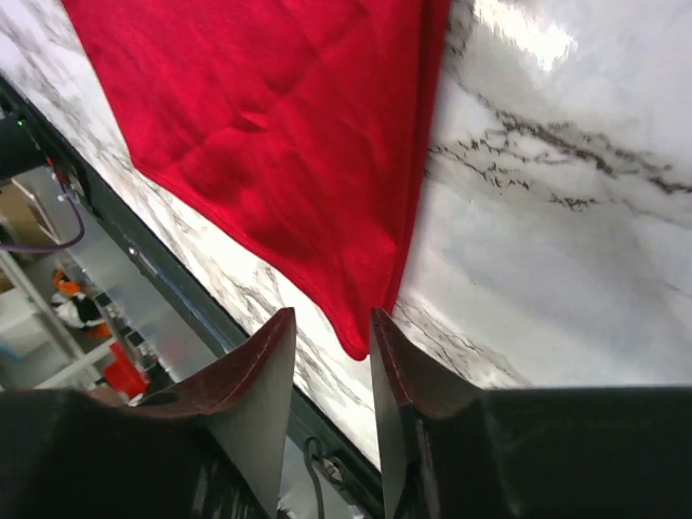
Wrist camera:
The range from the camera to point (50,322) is 2.02 meters.
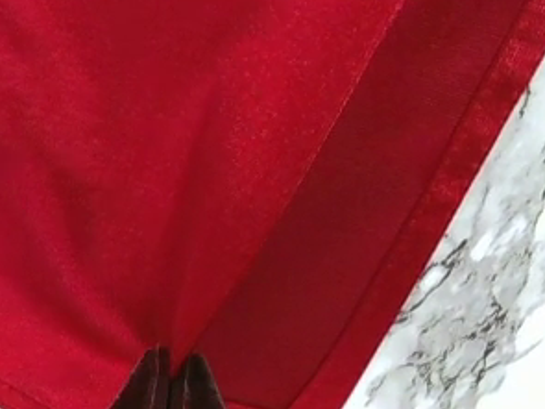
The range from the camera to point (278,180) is 0.15 meters.
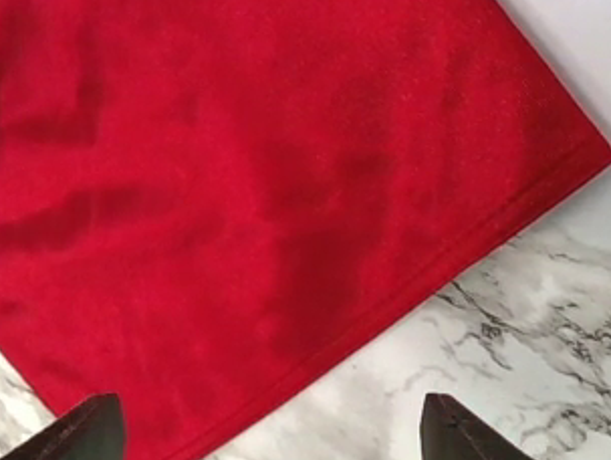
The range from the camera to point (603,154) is 0.17 meters.
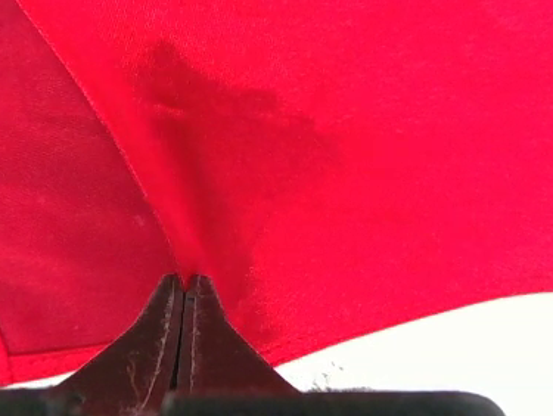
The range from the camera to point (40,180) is 0.16 meters.
